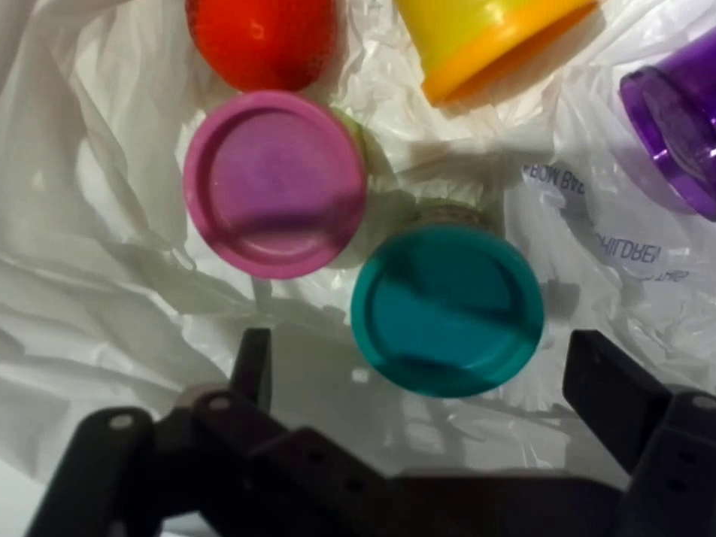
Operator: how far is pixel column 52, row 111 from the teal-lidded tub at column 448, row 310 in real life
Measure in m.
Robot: ~0.116 m
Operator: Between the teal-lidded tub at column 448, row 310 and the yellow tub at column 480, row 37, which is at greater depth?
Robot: The teal-lidded tub
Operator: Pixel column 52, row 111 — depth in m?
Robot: ~0.134 m
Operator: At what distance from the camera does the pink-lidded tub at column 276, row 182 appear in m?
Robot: ~0.150 m
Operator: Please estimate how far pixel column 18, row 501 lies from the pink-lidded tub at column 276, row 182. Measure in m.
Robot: ~0.271 m
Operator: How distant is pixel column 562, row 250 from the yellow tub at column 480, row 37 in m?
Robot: ~0.081 m
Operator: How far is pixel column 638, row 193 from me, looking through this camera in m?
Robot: ~0.168 m
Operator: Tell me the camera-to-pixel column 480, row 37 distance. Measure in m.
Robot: ~0.134 m
